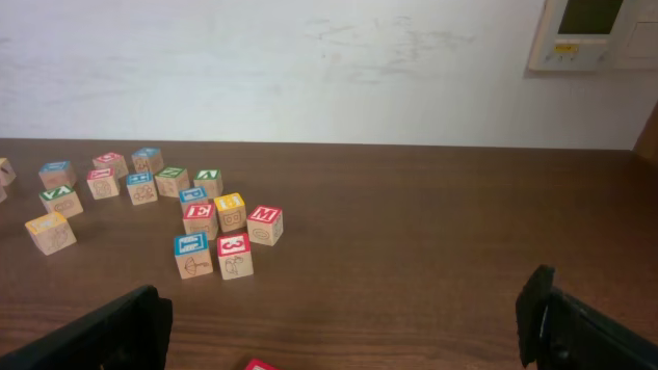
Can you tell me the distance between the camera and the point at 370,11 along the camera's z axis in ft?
1.719

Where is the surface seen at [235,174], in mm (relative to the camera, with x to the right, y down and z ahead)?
(-146, -17, 525)

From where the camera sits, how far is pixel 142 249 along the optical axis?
1.197ft

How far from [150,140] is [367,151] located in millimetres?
410

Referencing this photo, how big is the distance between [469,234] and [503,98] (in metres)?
0.316

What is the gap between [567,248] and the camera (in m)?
0.383

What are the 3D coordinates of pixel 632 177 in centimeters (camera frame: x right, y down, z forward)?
(49.0, -1.3, 54.3)

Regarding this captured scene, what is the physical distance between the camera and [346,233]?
0.401 metres

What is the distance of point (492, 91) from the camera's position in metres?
0.586

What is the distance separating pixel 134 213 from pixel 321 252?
249 mm

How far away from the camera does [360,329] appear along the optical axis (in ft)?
0.933

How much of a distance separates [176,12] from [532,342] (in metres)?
0.614

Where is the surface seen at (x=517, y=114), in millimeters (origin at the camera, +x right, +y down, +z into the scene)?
(339, -127, 607)

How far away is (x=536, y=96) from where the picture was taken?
589 mm

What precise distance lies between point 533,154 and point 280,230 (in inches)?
19.63

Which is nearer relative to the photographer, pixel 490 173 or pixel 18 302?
pixel 18 302

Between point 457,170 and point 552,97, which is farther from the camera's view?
point 552,97

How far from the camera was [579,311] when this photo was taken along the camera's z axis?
7.4 cm

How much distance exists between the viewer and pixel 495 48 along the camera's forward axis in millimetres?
549

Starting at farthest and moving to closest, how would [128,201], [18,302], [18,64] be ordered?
[18,64] > [128,201] > [18,302]

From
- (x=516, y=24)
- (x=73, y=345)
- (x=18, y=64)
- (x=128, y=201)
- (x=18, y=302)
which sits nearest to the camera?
(x=73, y=345)

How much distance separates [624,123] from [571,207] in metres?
0.294

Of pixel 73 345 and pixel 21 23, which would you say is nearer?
pixel 73 345
